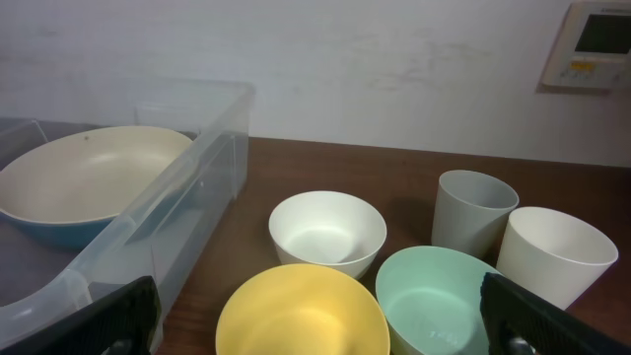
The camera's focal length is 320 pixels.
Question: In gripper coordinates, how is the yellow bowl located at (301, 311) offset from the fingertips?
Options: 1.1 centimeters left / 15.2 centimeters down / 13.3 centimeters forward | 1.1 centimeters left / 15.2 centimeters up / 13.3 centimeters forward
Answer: 1.1 centimeters left / 15.2 centimeters down / 13.3 centimeters forward

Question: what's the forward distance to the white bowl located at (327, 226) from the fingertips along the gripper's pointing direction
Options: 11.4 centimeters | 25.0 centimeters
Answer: 25.0 centimeters

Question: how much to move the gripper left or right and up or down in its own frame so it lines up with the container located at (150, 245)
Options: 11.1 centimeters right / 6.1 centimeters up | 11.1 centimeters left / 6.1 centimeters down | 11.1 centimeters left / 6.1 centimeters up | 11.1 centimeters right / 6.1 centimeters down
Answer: 11.1 centimeters left / 6.1 centimeters down

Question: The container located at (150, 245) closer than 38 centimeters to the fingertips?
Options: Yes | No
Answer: Yes

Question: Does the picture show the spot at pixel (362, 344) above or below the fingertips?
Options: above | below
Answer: below

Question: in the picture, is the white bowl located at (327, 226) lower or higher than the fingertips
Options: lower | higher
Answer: higher

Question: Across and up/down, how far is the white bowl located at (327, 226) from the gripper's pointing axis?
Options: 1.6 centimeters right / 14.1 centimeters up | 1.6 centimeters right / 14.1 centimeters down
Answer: 1.6 centimeters right / 14.1 centimeters down

